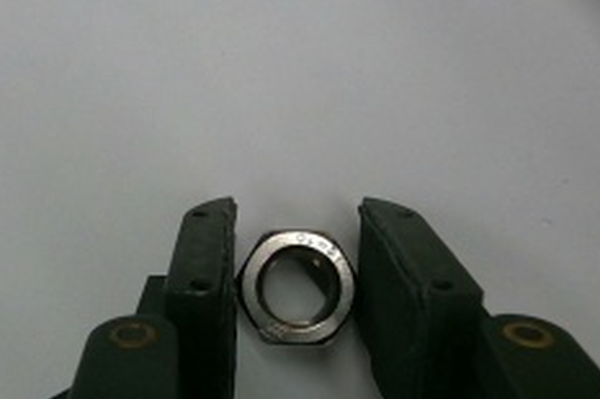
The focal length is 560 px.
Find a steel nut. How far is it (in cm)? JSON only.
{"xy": [302, 245], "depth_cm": 8.5}
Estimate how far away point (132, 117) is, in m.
0.123
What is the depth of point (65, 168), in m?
0.122
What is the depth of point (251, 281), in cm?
8.6
